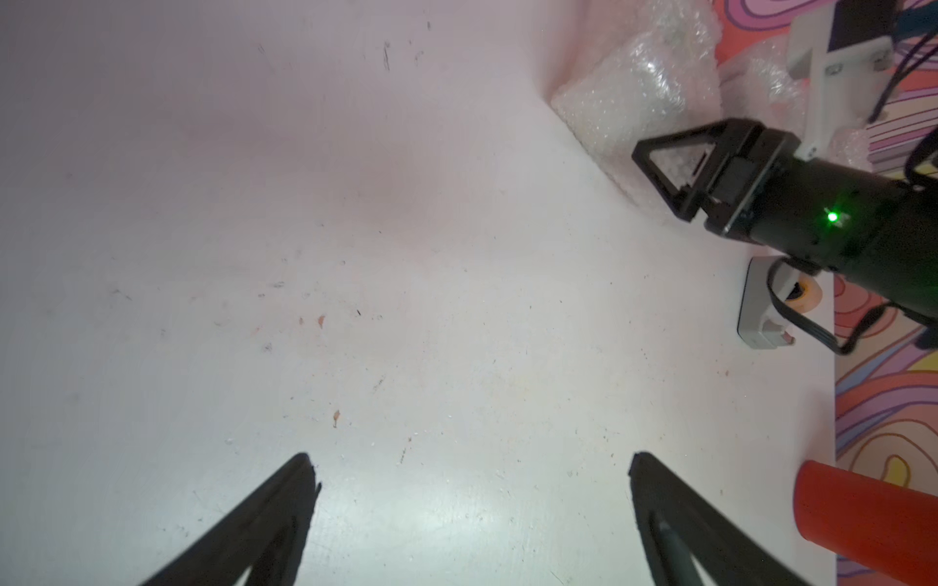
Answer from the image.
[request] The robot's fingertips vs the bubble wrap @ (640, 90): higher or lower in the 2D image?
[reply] lower
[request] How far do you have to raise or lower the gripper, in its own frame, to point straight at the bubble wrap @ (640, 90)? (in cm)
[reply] 10.3 cm up
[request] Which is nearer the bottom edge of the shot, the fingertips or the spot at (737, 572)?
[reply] the spot at (737, 572)
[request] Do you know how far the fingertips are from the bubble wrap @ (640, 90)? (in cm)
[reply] approx. 31.7 cm
